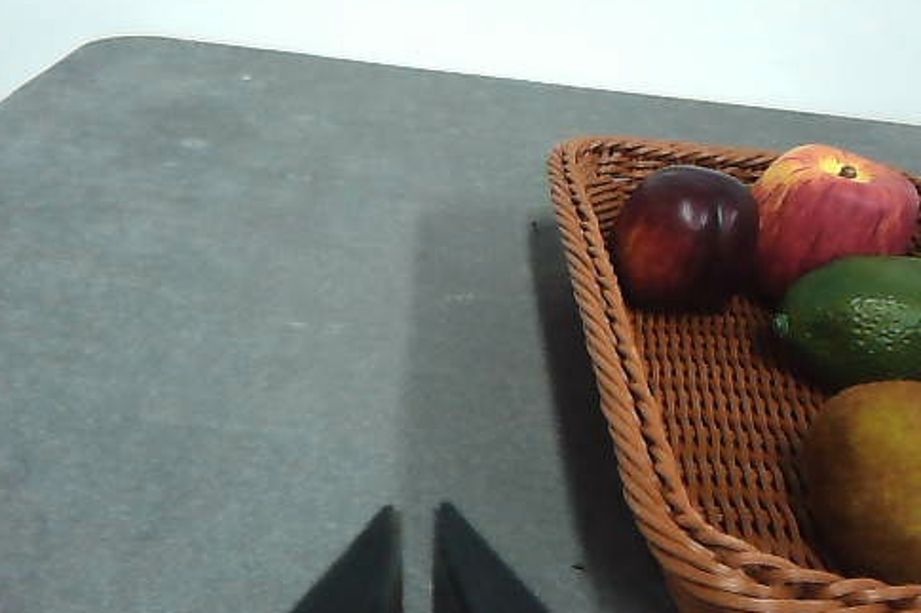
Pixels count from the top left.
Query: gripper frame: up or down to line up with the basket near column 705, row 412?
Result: down
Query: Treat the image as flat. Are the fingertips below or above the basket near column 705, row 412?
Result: below
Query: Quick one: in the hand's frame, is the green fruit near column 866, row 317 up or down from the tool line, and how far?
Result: 43 millimeters down
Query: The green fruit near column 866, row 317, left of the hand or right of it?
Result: right
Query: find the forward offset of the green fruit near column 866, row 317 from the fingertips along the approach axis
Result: 207 millimeters
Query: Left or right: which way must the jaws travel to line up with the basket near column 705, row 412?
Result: right
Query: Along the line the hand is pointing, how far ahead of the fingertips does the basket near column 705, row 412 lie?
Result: 200 millimeters
